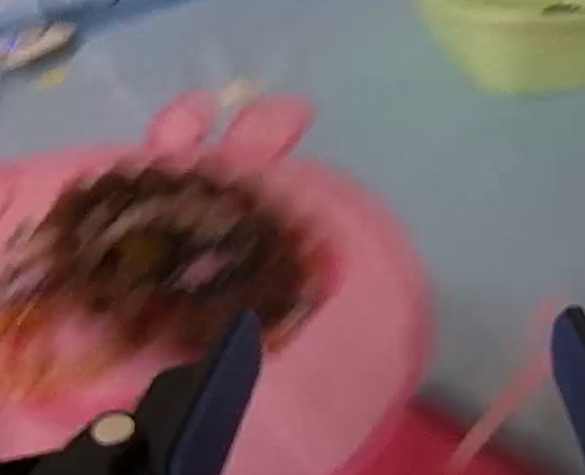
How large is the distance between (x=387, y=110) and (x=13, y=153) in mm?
207

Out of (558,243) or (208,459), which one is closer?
(208,459)

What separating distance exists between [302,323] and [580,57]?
0.196 meters

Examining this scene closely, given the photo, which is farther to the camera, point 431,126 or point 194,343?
point 431,126

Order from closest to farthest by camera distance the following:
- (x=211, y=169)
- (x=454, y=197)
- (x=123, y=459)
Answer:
(x=123, y=459), (x=454, y=197), (x=211, y=169)

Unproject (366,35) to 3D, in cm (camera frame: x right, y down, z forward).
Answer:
(4.6, -13.1, 34.5)

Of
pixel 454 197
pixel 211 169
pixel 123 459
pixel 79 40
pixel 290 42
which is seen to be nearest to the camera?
pixel 123 459

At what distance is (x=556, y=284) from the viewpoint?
17.9 centimetres

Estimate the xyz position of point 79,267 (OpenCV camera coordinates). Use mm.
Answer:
(-79, 12, 195)

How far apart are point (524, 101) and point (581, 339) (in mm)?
209

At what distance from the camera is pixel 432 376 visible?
0.160m

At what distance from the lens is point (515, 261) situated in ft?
0.620

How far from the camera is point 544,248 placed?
0.192 metres

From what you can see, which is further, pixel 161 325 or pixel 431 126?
pixel 431 126

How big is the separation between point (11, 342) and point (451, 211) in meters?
0.177

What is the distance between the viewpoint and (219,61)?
0.336 metres

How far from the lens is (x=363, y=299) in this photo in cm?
18.6

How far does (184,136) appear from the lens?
0.275 metres

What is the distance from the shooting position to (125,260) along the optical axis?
0.636 ft

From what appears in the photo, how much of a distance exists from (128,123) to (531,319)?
22.4cm

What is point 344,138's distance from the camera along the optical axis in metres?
0.259

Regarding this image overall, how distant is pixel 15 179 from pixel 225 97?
0.405ft

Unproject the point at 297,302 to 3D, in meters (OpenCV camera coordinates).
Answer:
(0.002, 0.022, 0.189)
